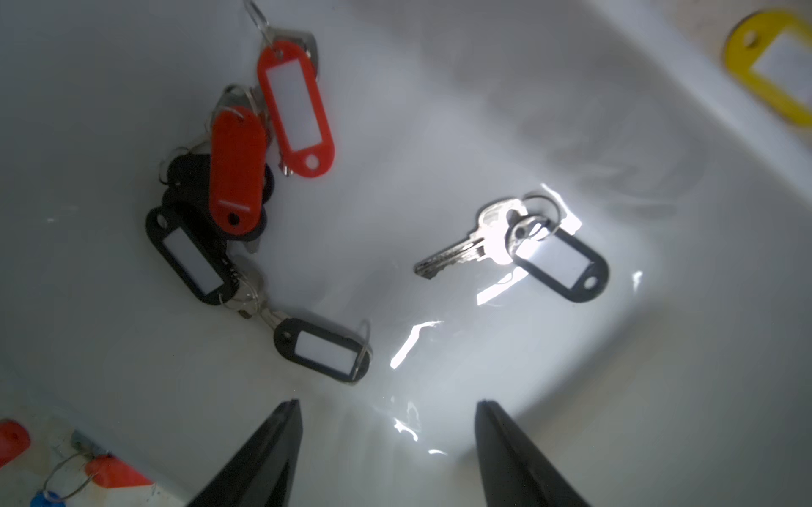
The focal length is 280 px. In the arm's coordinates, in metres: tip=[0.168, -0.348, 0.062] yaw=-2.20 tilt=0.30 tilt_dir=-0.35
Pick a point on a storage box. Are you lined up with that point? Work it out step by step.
Storage box: at (527, 132)
Going straight down, the gripper lands at: (405, 343)
Error right in the picture ≈ 0.051 m
Error up in the picture ≈ 0.091 m
Picture right, in the arm's axes = (cos(yaw), sin(yaw)) = (cos(-2.20), sin(-2.20)) = (-0.589, -0.808)
Picture up, in the arm's axes = (-sin(yaw), cos(yaw)) = (0.808, -0.589)
Move = error right × picture right + error up × picture up = 0.051 × (-0.589, -0.808) + 0.091 × (0.808, -0.589) = (0.043, -0.095) m
Goal = tip + move = (0.168, -0.348) + (0.043, -0.095) = (0.211, -0.443) m
Length of the move = √(0.043² + (-0.095)²) = 0.104 m
Lined up (within 0.02 m)? 0.104 ≥ 0.02, so no
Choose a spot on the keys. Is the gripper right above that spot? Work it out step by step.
Keys: at (462, 252)
Going straight down, the gripper lands at: (405, 343)
Error right in the picture ≈ 0.026 m
Error up in the picture ≈ 0.044 m
Picture right, in the arm's axes = (cos(yaw), sin(yaw)) = (cos(-2.20), sin(-2.20)) = (-0.589, -0.808)
Picture up, in the arm's axes = (-sin(yaw), cos(yaw)) = (0.808, -0.589)
Move = error right × picture right + error up × picture up = 0.026 × (-0.589, -0.808) + 0.044 × (0.808, -0.589) = (0.020, -0.047) m
Goal = tip + move = (0.168, -0.348) + (0.020, -0.047) = (0.188, -0.395) m
Length of the move = √(0.020² + (-0.047)²) = 0.051 m
Lined up (within 0.02 m)? 0.051 ≥ 0.02, so no
